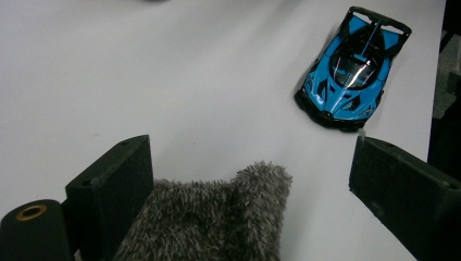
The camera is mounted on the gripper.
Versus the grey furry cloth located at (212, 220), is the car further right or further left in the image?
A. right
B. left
A
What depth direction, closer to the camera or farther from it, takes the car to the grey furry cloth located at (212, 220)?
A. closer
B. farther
A
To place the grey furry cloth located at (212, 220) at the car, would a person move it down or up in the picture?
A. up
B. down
A
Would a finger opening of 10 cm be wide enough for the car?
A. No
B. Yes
B
